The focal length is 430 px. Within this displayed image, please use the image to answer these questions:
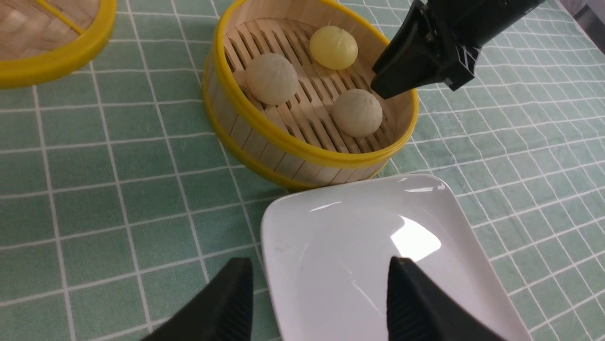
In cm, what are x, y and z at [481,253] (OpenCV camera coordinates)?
(19.3, 8.5, 46.9)

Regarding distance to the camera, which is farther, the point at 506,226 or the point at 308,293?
the point at 506,226

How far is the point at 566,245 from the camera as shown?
1.790 feet

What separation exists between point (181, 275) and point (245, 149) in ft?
0.414

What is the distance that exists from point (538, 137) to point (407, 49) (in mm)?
413

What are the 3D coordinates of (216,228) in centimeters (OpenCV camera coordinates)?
(-7.7, 4.6, 37.0)

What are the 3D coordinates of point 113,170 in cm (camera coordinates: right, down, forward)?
(-16.1, -0.4, 36.1)

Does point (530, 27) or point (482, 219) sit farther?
point (530, 27)

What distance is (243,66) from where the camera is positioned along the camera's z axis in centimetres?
45.1

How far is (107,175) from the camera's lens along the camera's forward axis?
1.171 ft

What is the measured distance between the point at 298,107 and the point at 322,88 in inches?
1.83

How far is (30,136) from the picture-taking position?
348 millimetres

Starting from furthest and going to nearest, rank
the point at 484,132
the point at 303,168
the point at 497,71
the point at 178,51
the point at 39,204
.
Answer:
the point at 497,71, the point at 484,132, the point at 178,51, the point at 303,168, the point at 39,204

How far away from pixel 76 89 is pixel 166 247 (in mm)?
171

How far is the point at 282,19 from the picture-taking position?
19.91 inches

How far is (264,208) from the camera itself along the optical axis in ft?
1.311

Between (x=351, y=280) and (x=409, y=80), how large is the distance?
0.606 ft

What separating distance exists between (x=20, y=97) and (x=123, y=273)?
0.178 meters

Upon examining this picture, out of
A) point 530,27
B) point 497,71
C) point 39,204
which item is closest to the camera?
point 39,204

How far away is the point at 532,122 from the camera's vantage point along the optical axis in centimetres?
66.7

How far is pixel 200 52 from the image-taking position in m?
0.469

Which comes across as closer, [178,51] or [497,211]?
[178,51]

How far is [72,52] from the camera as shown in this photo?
384 mm
